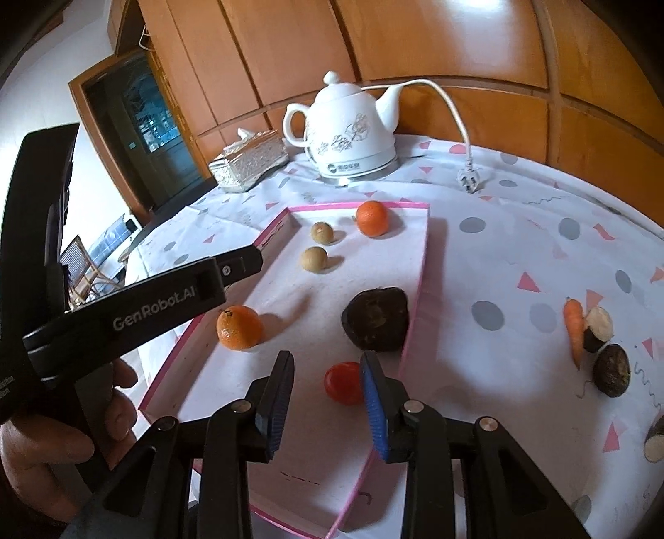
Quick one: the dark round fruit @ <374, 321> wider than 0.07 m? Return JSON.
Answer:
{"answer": false}
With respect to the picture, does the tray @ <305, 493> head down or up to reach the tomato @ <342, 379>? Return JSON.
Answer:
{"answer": "up"}
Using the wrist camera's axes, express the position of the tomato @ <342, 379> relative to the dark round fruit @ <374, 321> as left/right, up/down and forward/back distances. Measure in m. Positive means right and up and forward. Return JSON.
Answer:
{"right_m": -0.022, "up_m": -0.033, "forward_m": -0.019}
